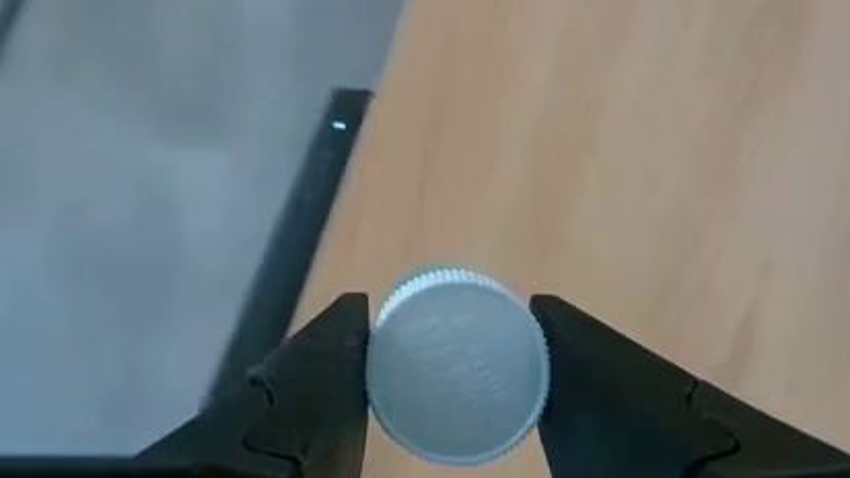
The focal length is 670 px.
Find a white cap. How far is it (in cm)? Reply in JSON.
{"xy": [457, 347], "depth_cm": 8.8}
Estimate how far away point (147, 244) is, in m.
1.346
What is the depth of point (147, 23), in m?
1.466
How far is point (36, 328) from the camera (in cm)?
135.5
